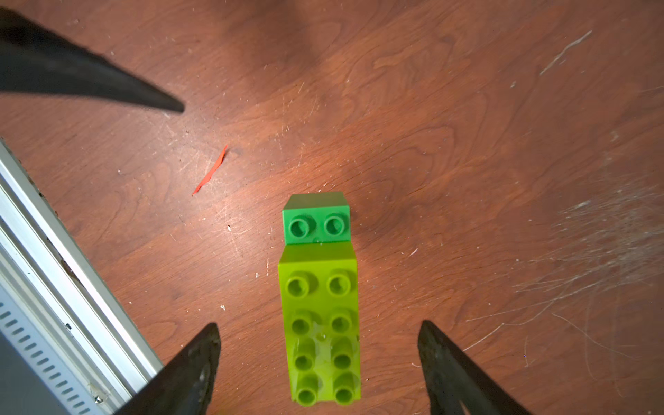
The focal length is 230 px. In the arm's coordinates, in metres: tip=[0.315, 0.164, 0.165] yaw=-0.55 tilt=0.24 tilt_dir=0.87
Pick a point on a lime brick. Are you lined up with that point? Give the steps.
Lime brick: at (319, 334)
Spot straight below the gripper: (321, 327)
Gap right in the image ≈ 0.000 m
Gap up in the image ≈ -0.004 m
Image right, in the arm's axes = (cos(yaw), sin(yaw)) = (cos(-0.55), sin(-0.55)) = (0.853, -0.523)
Image up, in the arm's axes = (-sin(yaw), cos(yaw)) = (0.523, 0.853)
Move = gap right · image right + gap up · image up = 0.000 · (0.853, -0.523) + (-0.004) · (0.523, 0.853) = (-0.002, -0.003) m
Target = tip + move = (0.315, 0.164) + (-0.002, -0.003) = (0.313, 0.161) m
Distance to move = √((-0.002)² + (-0.003)²) = 0.004 m
Lined up (within 0.02 m)? 0.004 < 0.02, so yes
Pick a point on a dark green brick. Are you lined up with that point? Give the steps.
Dark green brick: at (316, 223)
Spot straight below the gripper: (321, 327)
Gap right in the image ≈ -0.002 m
Gap up in the image ≈ 0.038 m
Image right, in the arm's axes = (cos(yaw), sin(yaw)) = (cos(-0.55), sin(-0.55)) = (0.853, -0.523)
Image up, in the arm's axes = (-sin(yaw), cos(yaw)) = (0.523, 0.853)
Move = gap right · image right + gap up · image up = -0.002 · (0.853, -0.523) + 0.038 · (0.523, 0.853) = (0.018, 0.033) m
Target = tip + move = (0.315, 0.164) + (0.018, 0.033) = (0.333, 0.197) m
Distance to move = √(0.018² + 0.033²) = 0.038 m
Lined up (within 0.02 m)? 0.038 ≥ 0.02, so no
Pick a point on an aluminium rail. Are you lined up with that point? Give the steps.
Aluminium rail: at (54, 269)
Spot straight below the gripper: (321, 327)
Gap right in the image ≈ -0.294 m
Gap up in the image ≈ -0.057 m, ignoring height (the point only appears above the landing spot because of the viewpoint)
Image right, in the arm's axes = (cos(yaw), sin(yaw)) = (cos(-0.55), sin(-0.55)) = (0.853, -0.523)
Image up, in the arm's axes = (-sin(yaw), cos(yaw)) = (0.523, 0.853)
Move = gap right · image right + gap up · image up = -0.294 · (0.853, -0.523) + (-0.057) · (0.523, 0.853) = (-0.281, 0.105) m
Target = tip + move = (0.315, 0.164) + (-0.281, 0.105) = (0.034, 0.269) m
Distance to move = √((-0.281)² + 0.105²) = 0.300 m
Lined up (within 0.02 m)? 0.300 ≥ 0.02, so no
